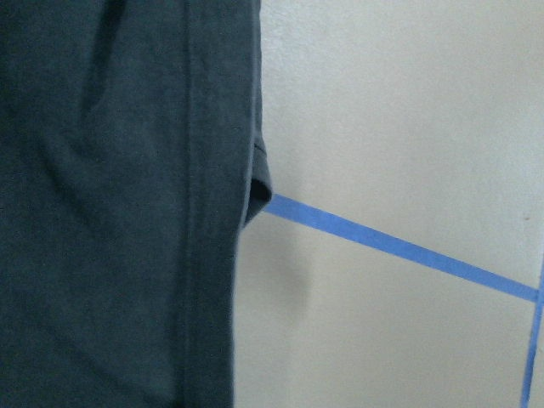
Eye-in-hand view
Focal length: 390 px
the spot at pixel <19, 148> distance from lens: 126 millimeters
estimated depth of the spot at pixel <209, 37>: 153 millimeters
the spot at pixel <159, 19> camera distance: 147 millimeters
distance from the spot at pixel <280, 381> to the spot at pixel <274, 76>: 143 millimeters
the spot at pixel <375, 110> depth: 216 millimeters
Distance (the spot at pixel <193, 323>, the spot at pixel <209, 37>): 109 millimeters
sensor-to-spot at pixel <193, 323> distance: 144 millimeters
